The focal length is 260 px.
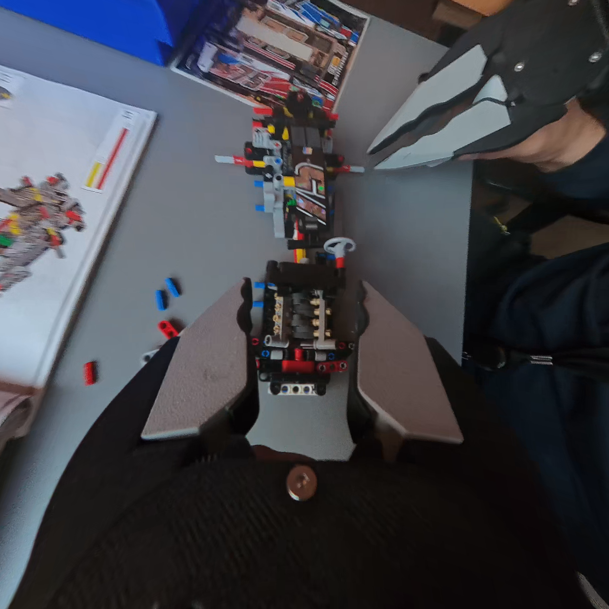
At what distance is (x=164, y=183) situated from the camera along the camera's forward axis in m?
0.221

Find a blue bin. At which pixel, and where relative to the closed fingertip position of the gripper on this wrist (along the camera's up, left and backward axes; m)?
(99, 26), offset (0.228, 0.179, -0.071)

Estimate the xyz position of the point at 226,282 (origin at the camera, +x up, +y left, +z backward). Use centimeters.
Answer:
(1.8, 6.5, -21.3)

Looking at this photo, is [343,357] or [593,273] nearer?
[343,357]

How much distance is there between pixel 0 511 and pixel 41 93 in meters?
0.311

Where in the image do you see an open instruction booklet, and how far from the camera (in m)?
(66, 197), 0.200 m

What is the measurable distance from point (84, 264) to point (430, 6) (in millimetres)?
532

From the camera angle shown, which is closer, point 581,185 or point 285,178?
point 285,178

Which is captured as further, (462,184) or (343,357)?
(462,184)

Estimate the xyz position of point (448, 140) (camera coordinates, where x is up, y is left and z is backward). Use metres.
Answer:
(0.136, -0.119, -0.211)

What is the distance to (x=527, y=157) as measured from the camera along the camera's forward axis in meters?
0.235

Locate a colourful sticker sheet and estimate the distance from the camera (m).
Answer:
[280, 56], 0.278 m

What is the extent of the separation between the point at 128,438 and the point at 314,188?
17.9cm

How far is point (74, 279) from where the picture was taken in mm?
188

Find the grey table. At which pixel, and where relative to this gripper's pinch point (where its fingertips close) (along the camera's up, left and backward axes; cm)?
(197,197), offset (7.9, 9.3, -7.2)

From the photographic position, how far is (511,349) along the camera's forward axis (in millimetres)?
264

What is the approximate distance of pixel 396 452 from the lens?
6.5 centimetres

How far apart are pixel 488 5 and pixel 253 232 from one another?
1.249 feet

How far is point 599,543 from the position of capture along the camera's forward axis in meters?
0.214

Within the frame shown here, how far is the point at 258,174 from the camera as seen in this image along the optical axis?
0.746 ft

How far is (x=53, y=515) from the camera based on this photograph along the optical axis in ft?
0.159

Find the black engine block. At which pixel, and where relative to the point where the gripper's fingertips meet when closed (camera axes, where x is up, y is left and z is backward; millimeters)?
(303,316), offset (-24, 1, -31)
